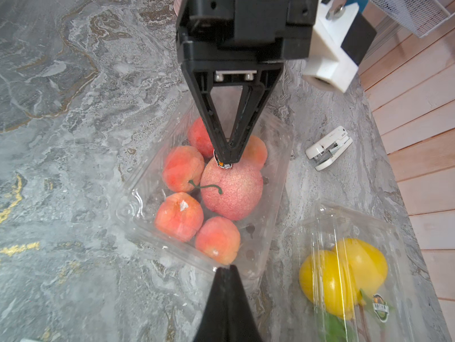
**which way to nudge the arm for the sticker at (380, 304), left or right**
right

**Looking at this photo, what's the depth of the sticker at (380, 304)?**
approximately 188mm

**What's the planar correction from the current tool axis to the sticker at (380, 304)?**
149mm to the right / 108mm down

